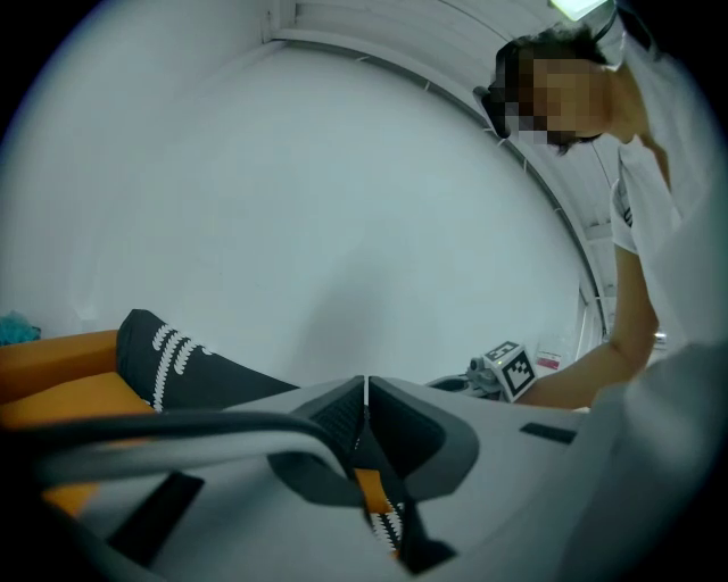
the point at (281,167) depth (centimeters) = 55.8
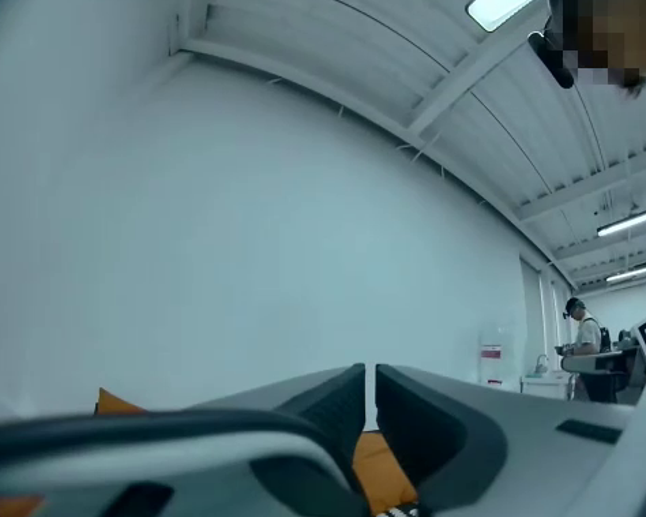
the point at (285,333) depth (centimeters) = 86.3
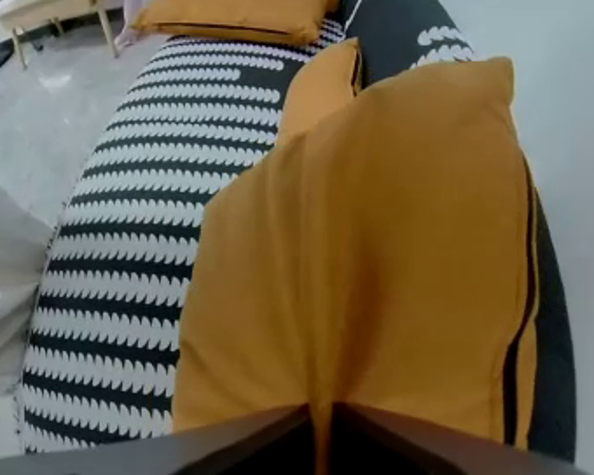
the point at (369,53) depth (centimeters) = 47.8
